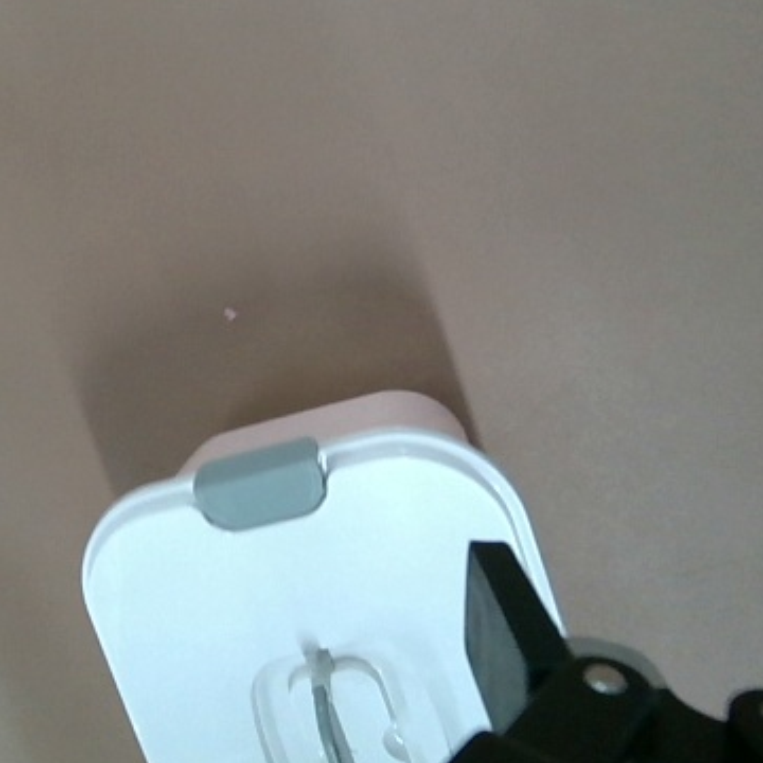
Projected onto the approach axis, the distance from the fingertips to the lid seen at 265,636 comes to 25 centimeters.
